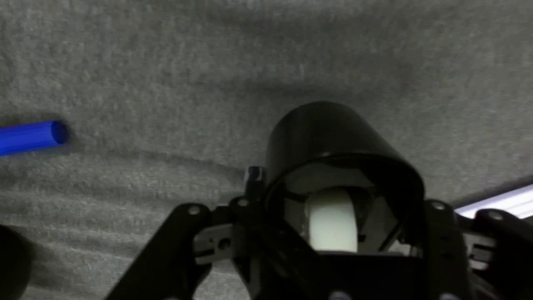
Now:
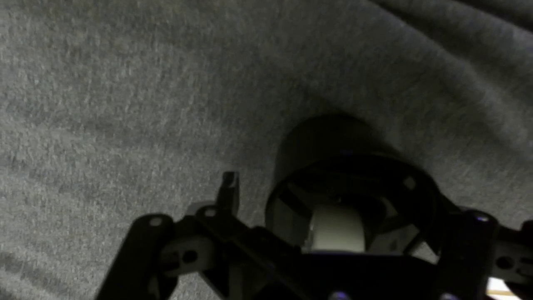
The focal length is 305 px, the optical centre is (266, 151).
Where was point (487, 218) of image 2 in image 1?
on the gripper
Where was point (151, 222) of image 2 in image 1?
on the gripper
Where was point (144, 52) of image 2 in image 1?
out of view
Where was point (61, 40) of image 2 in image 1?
out of view
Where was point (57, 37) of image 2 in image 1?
out of view
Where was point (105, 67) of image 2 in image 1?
out of view
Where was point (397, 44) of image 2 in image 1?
out of view
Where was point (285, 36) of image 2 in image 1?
out of view
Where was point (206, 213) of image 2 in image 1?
on the gripper
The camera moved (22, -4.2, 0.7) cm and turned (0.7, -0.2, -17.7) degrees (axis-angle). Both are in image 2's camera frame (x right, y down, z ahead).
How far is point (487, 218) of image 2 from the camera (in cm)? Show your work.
Match in image 1: it moves with the camera, so can't triangulate
Estimated depth ≈ 11.3 cm
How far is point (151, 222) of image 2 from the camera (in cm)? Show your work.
Match in image 1: it moves with the camera, so can't triangulate
Estimated depth ≈ 10.4 cm
